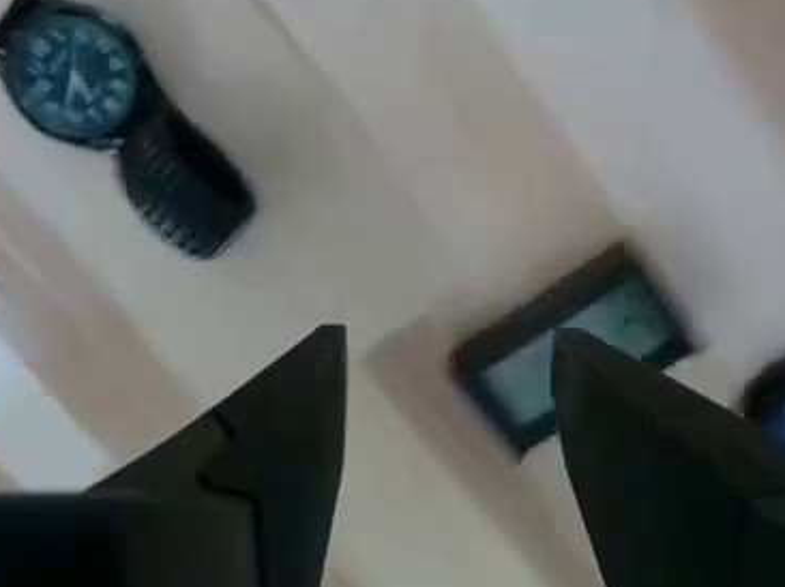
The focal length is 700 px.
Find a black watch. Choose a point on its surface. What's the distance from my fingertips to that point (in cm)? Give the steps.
Where the fingertips would meet: at (452, 354), depth ≈ 10.9 cm
Black watch: at (67, 58), depth ≈ 17.7 cm
Ahead = object depth - fingertip depth = 17.7 - 10.9 = 6.8 cm
Right of the fingertips ≈ -9.1 cm
Down from the fingertips ≈ -6.4 cm
Total distance = sqrt(ahead^2 + right^2 + down^2) = sqrt(6.8^2 + (-9.1)^2 + (-6.4)^2) = 13.0 cm
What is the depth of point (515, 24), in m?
0.181
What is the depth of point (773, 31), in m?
0.175
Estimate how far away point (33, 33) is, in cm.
17.5
